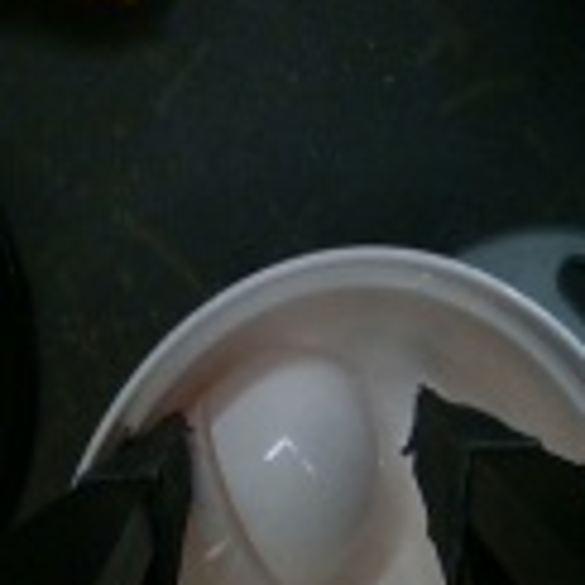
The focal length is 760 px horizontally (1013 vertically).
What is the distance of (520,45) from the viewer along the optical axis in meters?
0.179

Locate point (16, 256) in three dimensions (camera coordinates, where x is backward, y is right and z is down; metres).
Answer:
(-0.179, -0.066, -0.006)

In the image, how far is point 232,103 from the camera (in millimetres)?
180

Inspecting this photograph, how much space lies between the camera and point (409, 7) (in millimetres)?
180

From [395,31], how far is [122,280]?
78 mm

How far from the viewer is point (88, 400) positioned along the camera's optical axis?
0.580ft

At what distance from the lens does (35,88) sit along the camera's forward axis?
18.1cm

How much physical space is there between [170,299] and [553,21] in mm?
102

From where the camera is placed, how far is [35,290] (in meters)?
0.178

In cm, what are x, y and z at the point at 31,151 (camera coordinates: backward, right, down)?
(-18.0, -6.3, -2.5)

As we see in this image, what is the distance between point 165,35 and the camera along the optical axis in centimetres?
18.1

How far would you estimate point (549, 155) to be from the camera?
0.584ft

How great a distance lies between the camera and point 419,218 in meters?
0.178

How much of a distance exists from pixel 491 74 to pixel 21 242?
115 mm

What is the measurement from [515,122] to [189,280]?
81 millimetres

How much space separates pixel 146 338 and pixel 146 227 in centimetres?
2.0

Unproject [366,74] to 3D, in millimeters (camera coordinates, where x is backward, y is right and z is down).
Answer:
(-179, 17, -38)

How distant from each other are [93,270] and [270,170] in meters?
0.046
